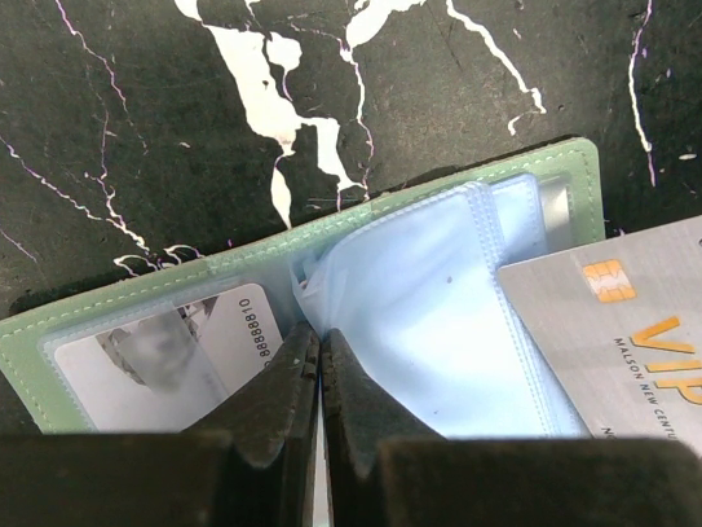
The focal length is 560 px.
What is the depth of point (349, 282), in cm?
14.3
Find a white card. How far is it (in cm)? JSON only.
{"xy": [160, 367], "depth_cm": 14.6}
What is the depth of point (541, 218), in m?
0.145
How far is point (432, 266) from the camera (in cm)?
14.4
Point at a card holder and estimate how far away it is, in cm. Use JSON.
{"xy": [23, 338], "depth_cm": 14.3}
